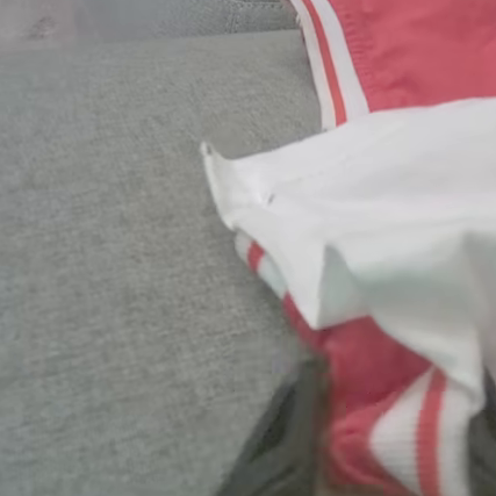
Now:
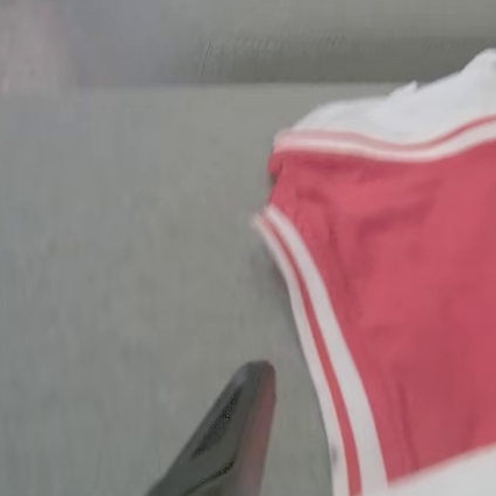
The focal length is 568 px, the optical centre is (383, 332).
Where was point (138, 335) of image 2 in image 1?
[146, 277]
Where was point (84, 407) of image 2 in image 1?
[60, 382]
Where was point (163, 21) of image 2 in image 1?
out of view
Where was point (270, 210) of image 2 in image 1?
moved
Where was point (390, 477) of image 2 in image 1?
moved
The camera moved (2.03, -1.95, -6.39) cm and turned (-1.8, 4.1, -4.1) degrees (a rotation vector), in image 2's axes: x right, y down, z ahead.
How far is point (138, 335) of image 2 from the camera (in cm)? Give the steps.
Match in image 1: (146, 277)
Lens distortion: small
With the camera's turn undone = (146, 277) rotated by (1.8, -4.1, 4.1) degrees = (101, 238)
Shift in y = 238 - 335 = -97 px
Pixels from centre = 238 - 332 = -94 px
Depth = (focal length * move down - pixels from centre * move ahead) / shift = (568 * (-1.95) - (-94) * (-6.39)) / (-97) = (-1107.6 - 600.66) / (-97) = -1708.26 / (-97) = 17.6 cm
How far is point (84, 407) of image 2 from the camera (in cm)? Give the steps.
Match in image 1: (60, 382)
Lens distortion: small
With the camera's turn undone = (60, 382) rotated by (1.8, -4.1, 4.1) degrees = (2, 340)
Shift in x = 2 - 84 = -82 px
Pixels from centre = 2 - 383 = -381 px
Depth = (focal length * move right - pixels from centre * move ahead) / shift = (568 * 2.03 - (-381) * (-6.39)) / (-82) = (1153.04 - 2434.59) / (-82) = -1281.55 / (-82) = 15.6 cm
